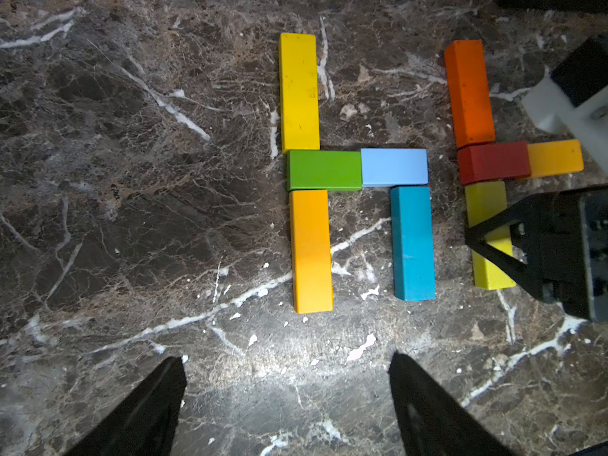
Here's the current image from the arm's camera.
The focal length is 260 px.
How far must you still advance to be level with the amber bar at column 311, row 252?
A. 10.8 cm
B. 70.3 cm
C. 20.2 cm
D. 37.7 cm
A

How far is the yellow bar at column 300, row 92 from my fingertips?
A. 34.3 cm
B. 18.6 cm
B

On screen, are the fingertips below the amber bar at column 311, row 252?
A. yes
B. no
A

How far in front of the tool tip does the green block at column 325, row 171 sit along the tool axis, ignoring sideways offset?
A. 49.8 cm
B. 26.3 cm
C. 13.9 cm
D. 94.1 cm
C

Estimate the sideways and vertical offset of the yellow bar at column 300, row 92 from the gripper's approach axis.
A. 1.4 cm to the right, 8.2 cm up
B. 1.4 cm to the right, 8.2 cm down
A

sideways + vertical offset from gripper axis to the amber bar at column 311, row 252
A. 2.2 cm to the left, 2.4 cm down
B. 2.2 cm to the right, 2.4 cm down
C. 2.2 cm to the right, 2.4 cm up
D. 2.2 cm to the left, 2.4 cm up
B

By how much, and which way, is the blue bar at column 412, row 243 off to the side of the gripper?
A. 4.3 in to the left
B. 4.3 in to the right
B

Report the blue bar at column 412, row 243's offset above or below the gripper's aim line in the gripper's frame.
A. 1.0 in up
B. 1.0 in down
B

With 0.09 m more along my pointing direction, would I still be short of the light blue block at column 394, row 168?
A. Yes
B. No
A

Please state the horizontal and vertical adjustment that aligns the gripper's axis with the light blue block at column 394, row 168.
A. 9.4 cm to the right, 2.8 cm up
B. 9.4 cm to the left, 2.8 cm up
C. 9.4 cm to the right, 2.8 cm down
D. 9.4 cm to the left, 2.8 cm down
A

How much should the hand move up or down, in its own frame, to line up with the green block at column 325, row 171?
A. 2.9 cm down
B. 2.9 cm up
B

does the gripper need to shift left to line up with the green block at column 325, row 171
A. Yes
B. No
B

